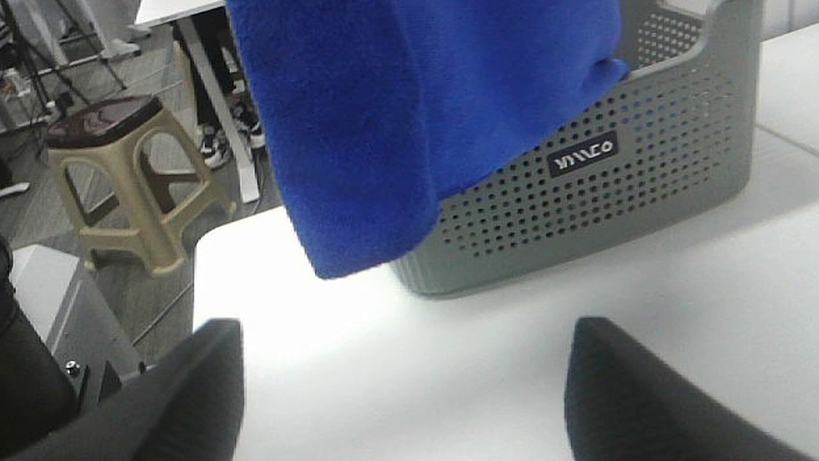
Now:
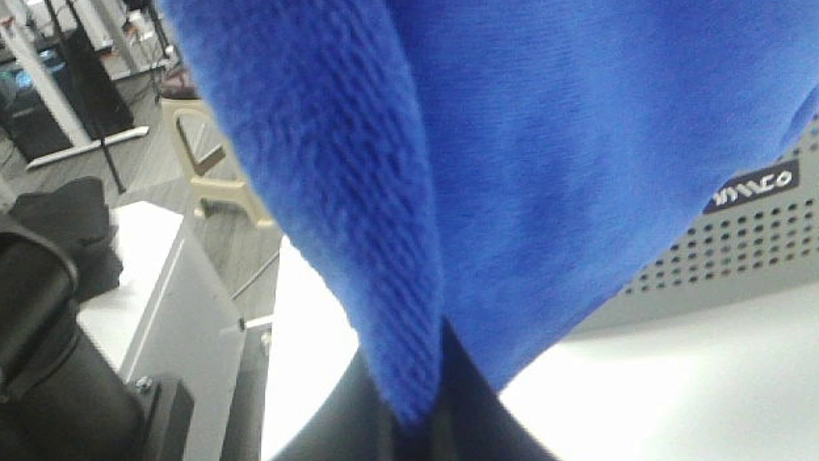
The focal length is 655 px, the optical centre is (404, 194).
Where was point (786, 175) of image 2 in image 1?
[608, 144]
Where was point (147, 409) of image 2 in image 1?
[78, 387]
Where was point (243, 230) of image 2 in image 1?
[138, 280]
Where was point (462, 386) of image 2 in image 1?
on the gripper
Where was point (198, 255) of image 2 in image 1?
[96, 296]
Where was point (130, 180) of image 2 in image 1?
[11, 237]
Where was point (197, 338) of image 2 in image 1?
hidden
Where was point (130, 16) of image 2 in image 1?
[5, 72]
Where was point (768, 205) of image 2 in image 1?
[598, 169]
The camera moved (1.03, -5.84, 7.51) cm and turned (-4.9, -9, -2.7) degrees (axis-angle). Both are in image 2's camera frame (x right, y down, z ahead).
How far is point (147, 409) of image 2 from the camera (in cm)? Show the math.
In image 1: (78, 387)
Lens distortion: small
Corrected for the turn = (78, 387) rotated by (4.9, 9, 2.7) degrees = (196, 306)
Disparity in y = 306 - 409 = -103 px
Pixels from centre = 306 - 194 = 112 px
Depth = (focal length × move down - pixels from centre × move ahead) / disparity = (655 × (-5.84) - 112 × 7.51) / (-103) = (-3825.2 - 841.12) / (-103) = -4666.32 / (-103) = 45.3 cm
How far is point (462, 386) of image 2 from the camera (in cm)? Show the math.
In image 1: it moves with the camera, so can't triangulate
Depth by eye ≈ 9.1 cm
